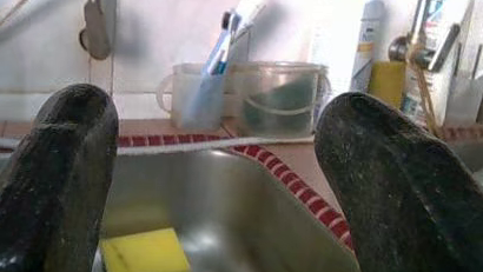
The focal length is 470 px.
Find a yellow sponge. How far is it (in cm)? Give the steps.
Position in the image: (146, 259)
Edge pixels: (104, 267), (183, 253)
Size in pixels = √((183 − 104)² + (267 − 253)²) = 80 px
True size ≈ 9.6 cm
Distance = focal length × true size / size in pixels = 470 × 9.6 / 80 = 56.4 cm
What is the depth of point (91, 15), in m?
0.53
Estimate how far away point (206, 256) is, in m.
0.60
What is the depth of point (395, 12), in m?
0.72
